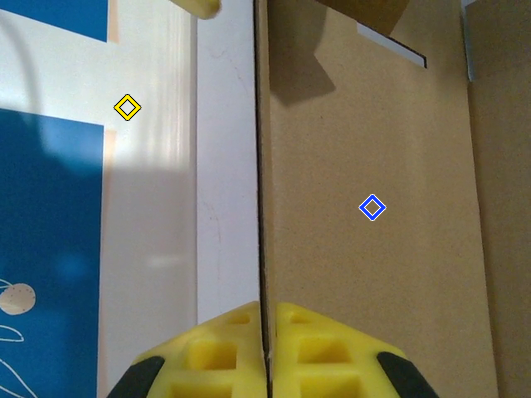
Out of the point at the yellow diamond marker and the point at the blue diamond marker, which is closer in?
Weighing the point at the yellow diamond marker against the point at the blue diamond marker for camera distance, the nearer is the point at the blue diamond marker.
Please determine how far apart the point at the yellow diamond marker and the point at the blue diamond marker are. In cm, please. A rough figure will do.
The estimated distance from the point at the blue diamond marker to the point at the yellow diamond marker is 43 cm.
